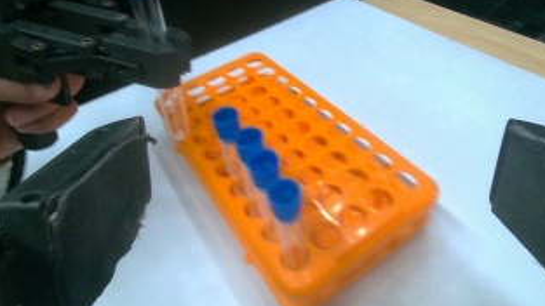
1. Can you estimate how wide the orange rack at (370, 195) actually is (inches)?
5
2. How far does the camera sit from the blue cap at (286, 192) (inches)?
7
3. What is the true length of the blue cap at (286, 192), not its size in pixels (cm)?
2
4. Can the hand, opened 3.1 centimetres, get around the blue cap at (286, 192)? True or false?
true
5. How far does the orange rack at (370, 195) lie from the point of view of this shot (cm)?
25
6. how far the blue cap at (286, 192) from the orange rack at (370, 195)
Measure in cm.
10
